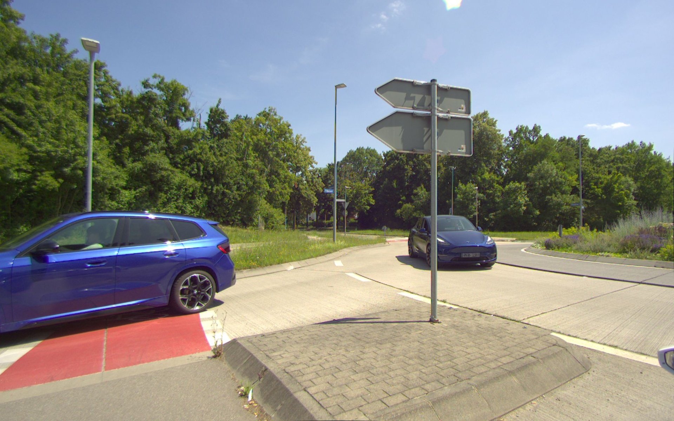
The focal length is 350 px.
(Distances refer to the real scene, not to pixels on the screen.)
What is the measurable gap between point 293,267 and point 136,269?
5893 mm

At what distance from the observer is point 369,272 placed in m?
9.43

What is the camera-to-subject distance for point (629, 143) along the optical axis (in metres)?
60.4

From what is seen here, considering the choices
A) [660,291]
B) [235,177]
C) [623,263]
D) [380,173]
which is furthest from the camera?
[380,173]

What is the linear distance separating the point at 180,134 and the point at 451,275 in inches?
833

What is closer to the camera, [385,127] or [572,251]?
[385,127]

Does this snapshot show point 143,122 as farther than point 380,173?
No

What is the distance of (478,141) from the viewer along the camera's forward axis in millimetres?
53409

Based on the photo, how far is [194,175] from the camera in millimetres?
23599

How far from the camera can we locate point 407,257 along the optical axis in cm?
1274

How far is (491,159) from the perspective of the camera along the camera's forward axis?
52.9 meters

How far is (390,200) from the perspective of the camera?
61365 mm

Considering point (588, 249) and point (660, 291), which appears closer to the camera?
point (660, 291)

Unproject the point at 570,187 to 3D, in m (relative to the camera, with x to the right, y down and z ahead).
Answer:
(36.61, -3.88, 54.86)

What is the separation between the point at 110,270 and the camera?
15.3ft

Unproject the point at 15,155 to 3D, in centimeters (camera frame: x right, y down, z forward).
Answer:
(-1254, -214, 1340)

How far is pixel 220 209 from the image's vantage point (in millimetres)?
25522

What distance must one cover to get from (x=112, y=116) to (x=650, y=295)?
25344mm

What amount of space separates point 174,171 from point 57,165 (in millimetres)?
6201

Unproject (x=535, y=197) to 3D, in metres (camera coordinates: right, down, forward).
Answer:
(27.11, -2.07, 47.87)

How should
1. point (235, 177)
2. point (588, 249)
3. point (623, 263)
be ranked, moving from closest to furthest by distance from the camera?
point (623, 263) < point (588, 249) < point (235, 177)

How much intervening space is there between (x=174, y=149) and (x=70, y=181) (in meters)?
7.59

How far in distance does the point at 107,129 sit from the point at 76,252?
19614 millimetres
